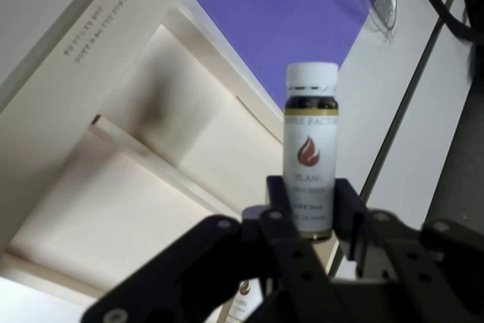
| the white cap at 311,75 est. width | 13 millimeters |
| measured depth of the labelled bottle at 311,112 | 148 millimeters |
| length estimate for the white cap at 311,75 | 21 millimeters |
